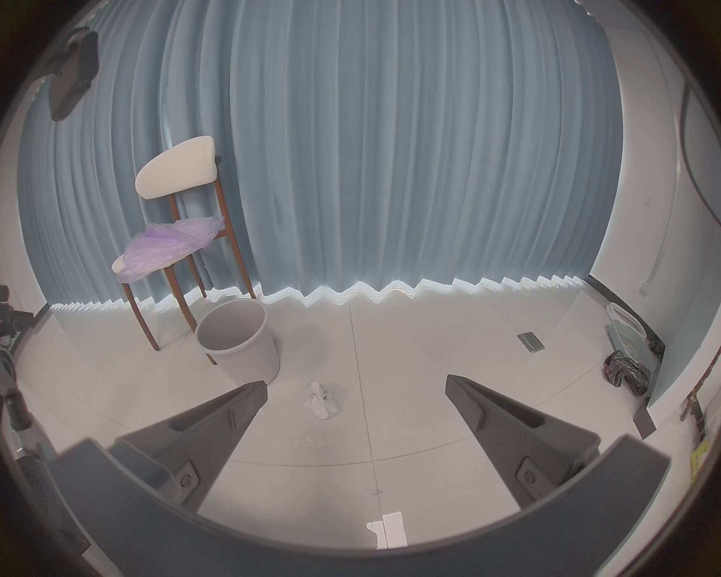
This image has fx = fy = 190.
Q: Is pixel (510,168) further away from the camera than pixel (519,247)? (yes/no)
A: No
Q: Quick one: depth of pixel (445,442) in inches? Leave out the unit.
A: 17.0
Q: What's the camera depth reading for pixel (337,195) in inches? Leave out the unit.
A: 28.0
Q: Now find how far pixel (445,442) is from pixel (389,449). (Unit: inches) Leave out the unit.
A: 6.2
Q: How far away does pixel (273,318) sit from the point where this was shot in inches? Leave out the unit.
A: 33.3
